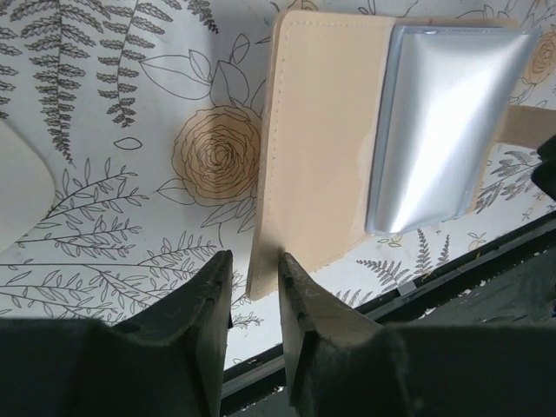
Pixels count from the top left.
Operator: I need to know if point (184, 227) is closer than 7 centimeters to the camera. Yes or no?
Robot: no
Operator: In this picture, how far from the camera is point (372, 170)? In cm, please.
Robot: 17.9 centimeters from the camera.
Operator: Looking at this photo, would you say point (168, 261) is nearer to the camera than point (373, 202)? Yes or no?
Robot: yes
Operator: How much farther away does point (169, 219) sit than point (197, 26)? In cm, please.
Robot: It's 2.2 centimeters farther away.
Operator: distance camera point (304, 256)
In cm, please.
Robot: The camera is 16.5 centimeters from point (304, 256).
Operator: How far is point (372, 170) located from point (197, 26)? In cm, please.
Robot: I get 10.0 centimeters.
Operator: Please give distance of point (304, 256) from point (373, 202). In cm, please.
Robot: 4.7 centimeters or so.
